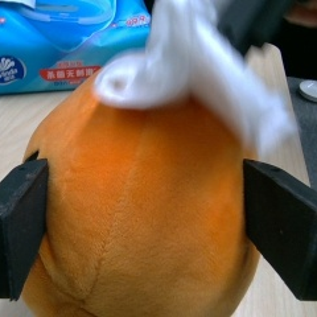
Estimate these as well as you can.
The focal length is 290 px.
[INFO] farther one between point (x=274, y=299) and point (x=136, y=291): point (x=274, y=299)
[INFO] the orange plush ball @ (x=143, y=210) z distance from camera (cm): 7.8
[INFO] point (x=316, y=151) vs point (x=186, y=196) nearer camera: point (x=186, y=196)
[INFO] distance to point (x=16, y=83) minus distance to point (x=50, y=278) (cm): 19.4
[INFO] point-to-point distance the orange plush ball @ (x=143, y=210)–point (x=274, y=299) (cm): 13.7
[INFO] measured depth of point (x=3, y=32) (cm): 24.9
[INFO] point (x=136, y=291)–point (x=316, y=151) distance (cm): 135.5
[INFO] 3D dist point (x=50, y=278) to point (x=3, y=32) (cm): 25.5
